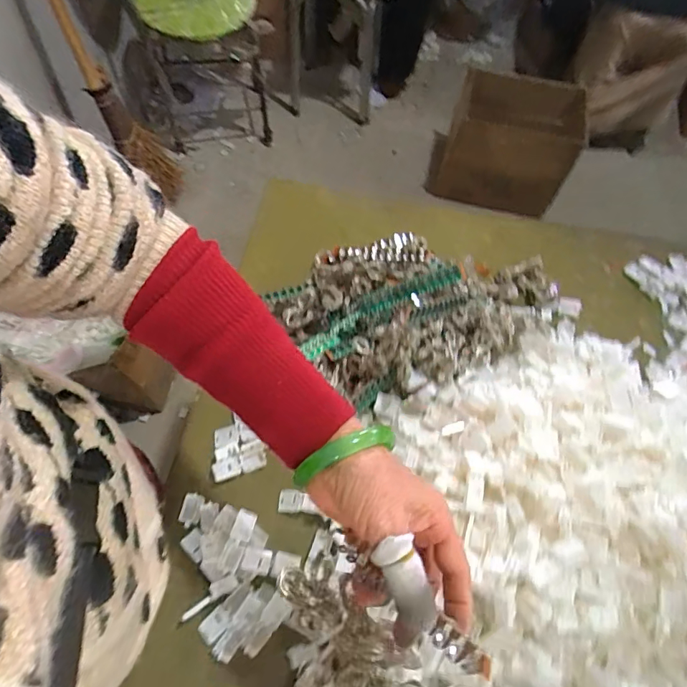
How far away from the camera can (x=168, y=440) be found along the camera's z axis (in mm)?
1291

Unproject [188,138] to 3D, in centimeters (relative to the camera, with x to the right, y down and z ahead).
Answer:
(-53.0, -69.9, 159.3)

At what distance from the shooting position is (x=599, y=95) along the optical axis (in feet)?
5.673

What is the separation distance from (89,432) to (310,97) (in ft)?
5.731

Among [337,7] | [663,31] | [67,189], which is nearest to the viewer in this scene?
[67,189]

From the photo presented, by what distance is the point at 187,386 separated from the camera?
1248mm

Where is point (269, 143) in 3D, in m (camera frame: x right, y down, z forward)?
(-0.265, -0.712, 1.666)

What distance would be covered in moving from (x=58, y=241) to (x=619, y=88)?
6.932 ft

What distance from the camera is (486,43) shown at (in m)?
2.186

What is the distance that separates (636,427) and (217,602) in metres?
0.440

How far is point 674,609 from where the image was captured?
375mm

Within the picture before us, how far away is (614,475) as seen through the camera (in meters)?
0.434

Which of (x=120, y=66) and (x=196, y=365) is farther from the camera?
(x=120, y=66)

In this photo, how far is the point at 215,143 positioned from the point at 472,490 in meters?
1.545

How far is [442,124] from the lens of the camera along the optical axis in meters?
1.748

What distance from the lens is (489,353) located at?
0.536 meters

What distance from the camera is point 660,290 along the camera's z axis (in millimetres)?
634

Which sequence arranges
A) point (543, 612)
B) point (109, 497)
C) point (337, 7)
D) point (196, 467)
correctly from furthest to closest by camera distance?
point (337, 7)
point (196, 467)
point (543, 612)
point (109, 497)

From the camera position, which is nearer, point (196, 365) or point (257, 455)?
point (196, 365)

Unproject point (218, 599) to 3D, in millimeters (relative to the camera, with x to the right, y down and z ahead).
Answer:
(-118, 241, 441)

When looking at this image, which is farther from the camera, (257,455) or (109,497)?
(257,455)

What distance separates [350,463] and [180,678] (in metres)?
0.305
